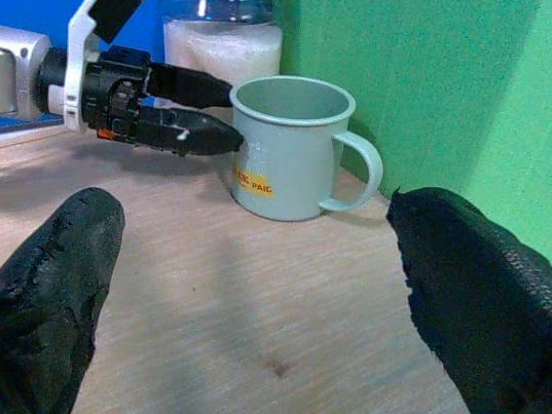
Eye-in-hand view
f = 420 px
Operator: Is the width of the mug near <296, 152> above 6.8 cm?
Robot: Yes.
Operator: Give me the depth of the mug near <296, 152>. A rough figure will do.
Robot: 26 cm.
